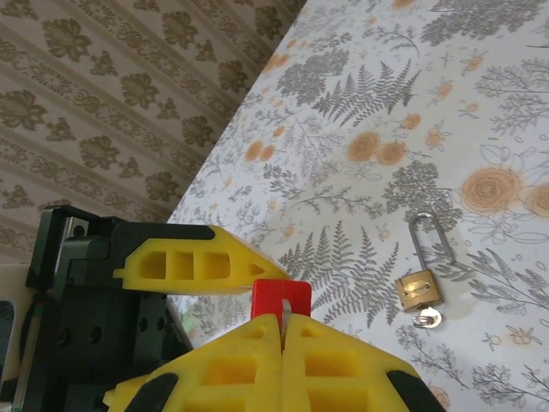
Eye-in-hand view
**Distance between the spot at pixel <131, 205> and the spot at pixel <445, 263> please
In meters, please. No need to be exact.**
0.62 meters

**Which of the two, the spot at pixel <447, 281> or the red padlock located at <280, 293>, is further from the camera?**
the spot at pixel <447, 281>

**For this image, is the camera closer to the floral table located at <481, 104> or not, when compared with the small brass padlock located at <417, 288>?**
no

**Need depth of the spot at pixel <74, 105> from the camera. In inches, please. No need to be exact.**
23 inches

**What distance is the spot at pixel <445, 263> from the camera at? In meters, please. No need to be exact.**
0.26 meters

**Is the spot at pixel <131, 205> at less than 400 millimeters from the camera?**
no

